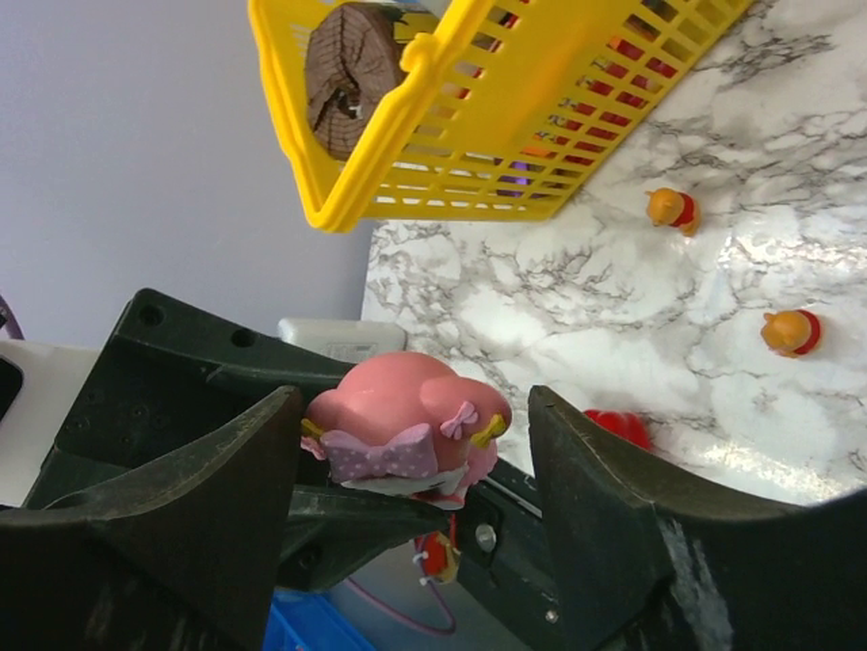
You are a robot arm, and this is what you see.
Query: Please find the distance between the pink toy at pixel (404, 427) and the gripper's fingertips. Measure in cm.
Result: Around 1.7 cm
